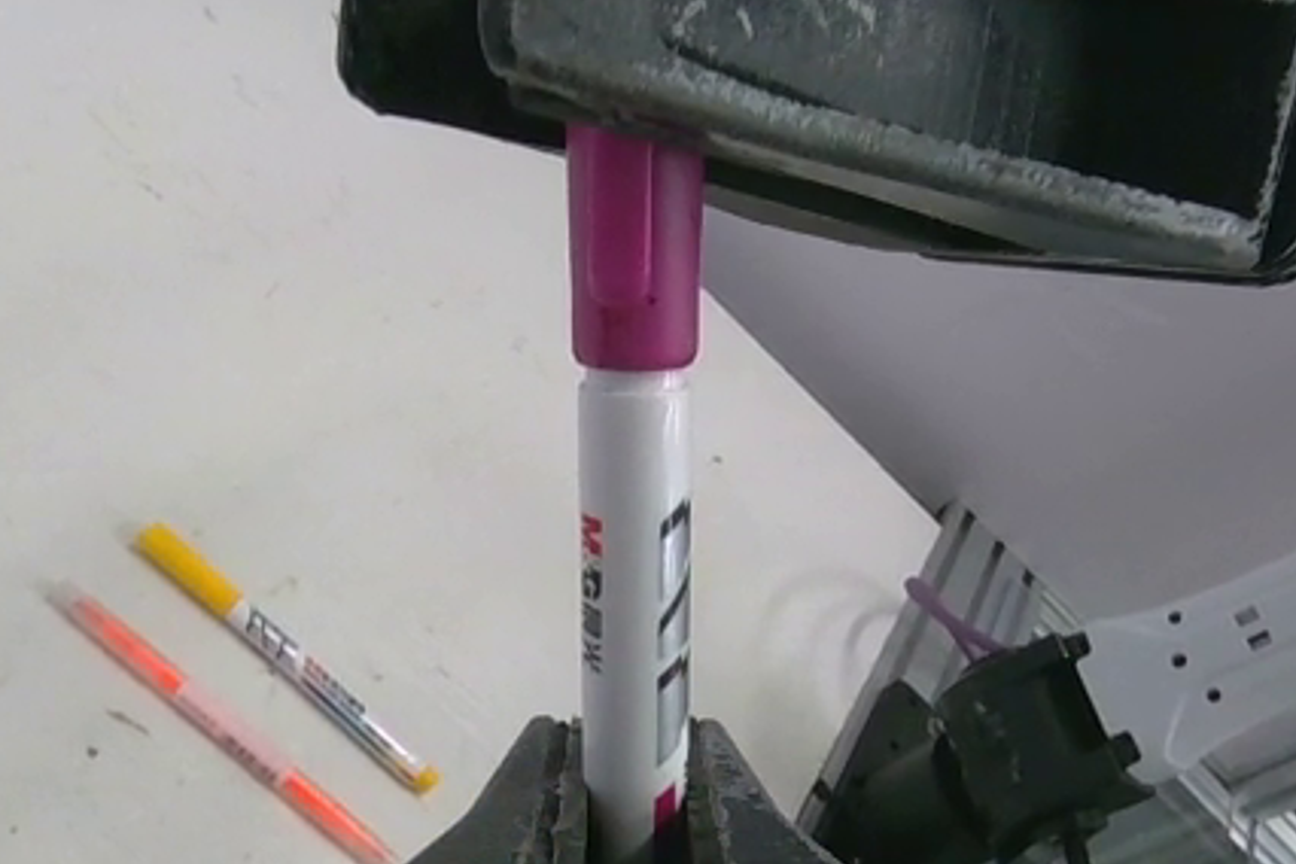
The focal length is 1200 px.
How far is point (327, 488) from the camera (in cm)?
50.3
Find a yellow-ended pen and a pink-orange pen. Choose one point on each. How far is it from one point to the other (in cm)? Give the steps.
Yellow-ended pen: pixel (162, 546), depth ≈ 43.5 cm
Pink-orange pen: pixel (135, 652), depth ≈ 41.0 cm
Gap across the image ≈ 3.8 cm
Depth gap = 43.5 − 41.0 = 2.5 cm
Total distance = √(gap across the image² + depth gap²) = √(3.8² + 2.5²) = 4.5 cm
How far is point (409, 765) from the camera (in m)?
0.449
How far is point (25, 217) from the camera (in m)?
0.485
